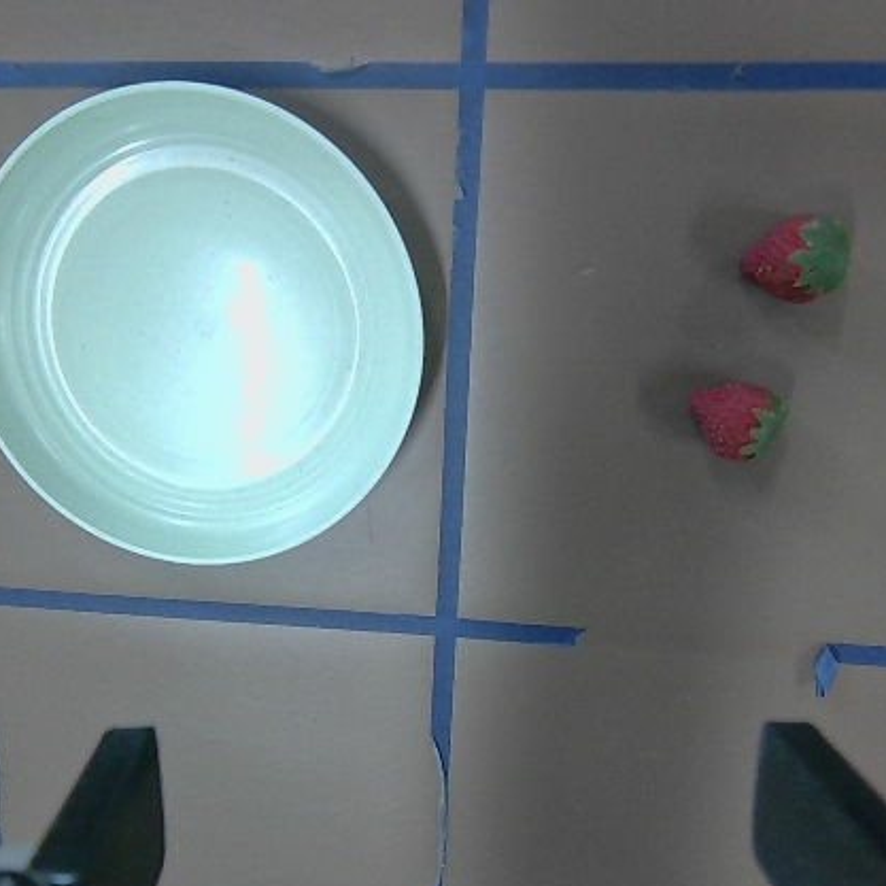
- Camera's-eye view: which sideways move, left or right, would carry the gripper clear of the strawberry at (799,260)?
= left
- Should a rope on the strawberry at (799,260) be pulled rightwards to centre it in the frame?
= no
